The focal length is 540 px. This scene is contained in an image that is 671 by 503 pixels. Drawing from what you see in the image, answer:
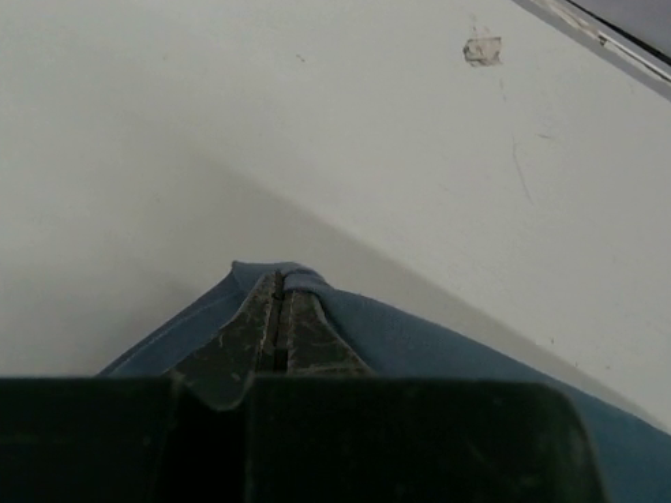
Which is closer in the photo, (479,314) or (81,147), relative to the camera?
(81,147)

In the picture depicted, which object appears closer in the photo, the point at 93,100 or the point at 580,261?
the point at 93,100

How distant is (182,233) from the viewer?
0.930ft

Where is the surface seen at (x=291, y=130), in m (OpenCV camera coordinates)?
(-0.026, -0.071, 0.311)

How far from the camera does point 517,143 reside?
0.344 m

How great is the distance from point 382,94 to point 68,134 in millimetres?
184

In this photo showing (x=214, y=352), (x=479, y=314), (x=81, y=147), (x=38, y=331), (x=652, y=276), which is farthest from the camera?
(x=652, y=276)

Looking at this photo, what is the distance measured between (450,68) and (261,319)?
286mm

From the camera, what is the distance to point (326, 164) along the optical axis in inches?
12.25

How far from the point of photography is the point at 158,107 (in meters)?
0.296

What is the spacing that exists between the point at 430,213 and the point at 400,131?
2.12 inches

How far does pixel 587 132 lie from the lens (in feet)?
1.175

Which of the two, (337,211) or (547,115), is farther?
(547,115)

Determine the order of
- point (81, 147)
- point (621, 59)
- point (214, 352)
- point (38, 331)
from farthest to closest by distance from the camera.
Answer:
1. point (621, 59)
2. point (81, 147)
3. point (38, 331)
4. point (214, 352)

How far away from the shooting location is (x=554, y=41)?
1.211 feet

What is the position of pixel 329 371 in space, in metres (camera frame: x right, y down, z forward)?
(-0.001, 0.019, 0.084)

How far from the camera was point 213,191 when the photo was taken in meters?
0.292

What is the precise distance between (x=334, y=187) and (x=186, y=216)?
0.281ft

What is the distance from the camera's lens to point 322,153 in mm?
312

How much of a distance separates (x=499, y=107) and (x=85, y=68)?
25.5 cm

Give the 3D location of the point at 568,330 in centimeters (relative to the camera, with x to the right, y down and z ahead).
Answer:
(13.6, 4.6, 32.2)

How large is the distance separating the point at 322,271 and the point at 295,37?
5.83 inches

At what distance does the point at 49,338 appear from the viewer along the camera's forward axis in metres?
0.257
